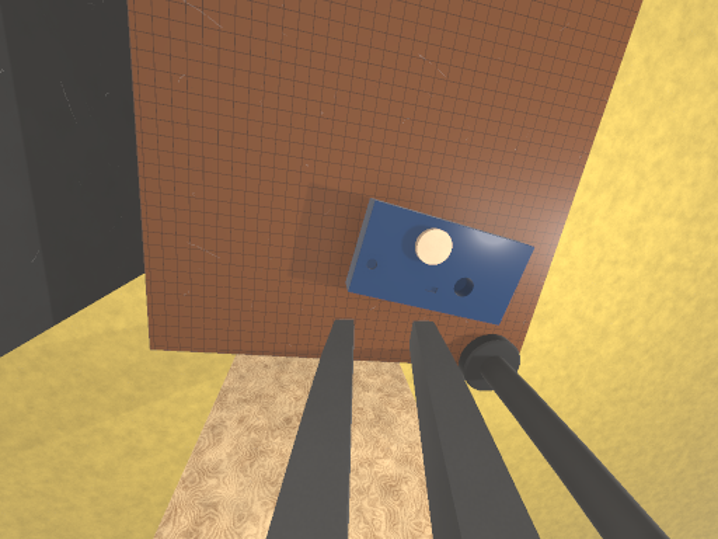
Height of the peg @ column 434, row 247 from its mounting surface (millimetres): 8mm
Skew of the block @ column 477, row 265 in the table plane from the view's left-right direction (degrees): 16°
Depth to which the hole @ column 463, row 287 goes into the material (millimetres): 19mm
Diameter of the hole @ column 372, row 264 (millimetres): 13mm
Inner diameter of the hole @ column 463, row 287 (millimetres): 26mm
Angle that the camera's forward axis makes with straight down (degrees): 19°
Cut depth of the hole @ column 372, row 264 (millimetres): 5mm
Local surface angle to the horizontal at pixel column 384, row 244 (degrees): 0°
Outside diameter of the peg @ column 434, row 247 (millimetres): 43mm
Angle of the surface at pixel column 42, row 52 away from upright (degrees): 0°
